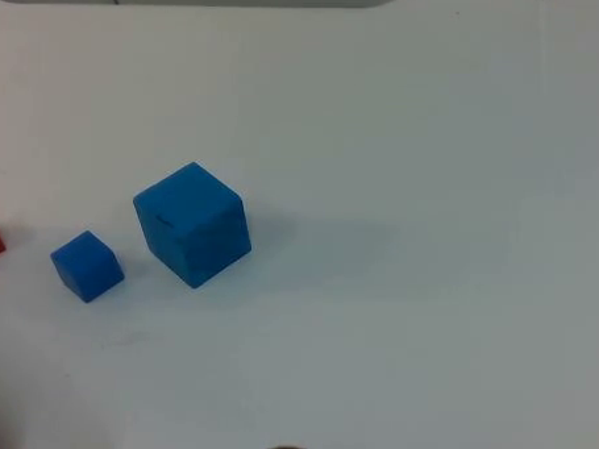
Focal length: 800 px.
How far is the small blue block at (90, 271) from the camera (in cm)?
49.3
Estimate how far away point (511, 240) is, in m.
0.527
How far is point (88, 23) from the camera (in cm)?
72.5
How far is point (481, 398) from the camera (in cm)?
44.8
